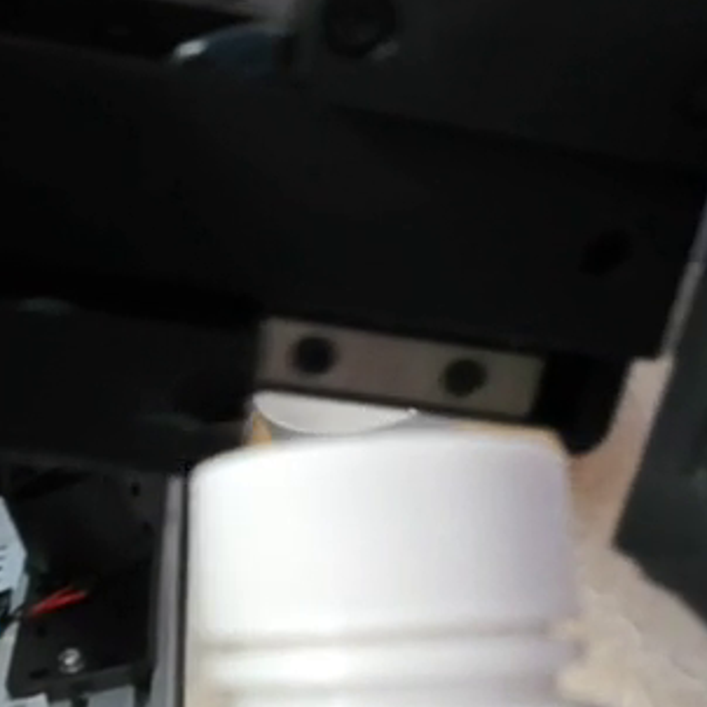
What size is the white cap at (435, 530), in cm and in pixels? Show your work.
Real size ≈ 2.7 cm
Edge pixels: (193, 545), (570, 523)
Apparent size = sqrt((570 - 193)^2 + (545 - 523)^2) = 378 px
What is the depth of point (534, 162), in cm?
13.1
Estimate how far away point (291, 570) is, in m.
0.076
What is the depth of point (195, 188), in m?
0.128
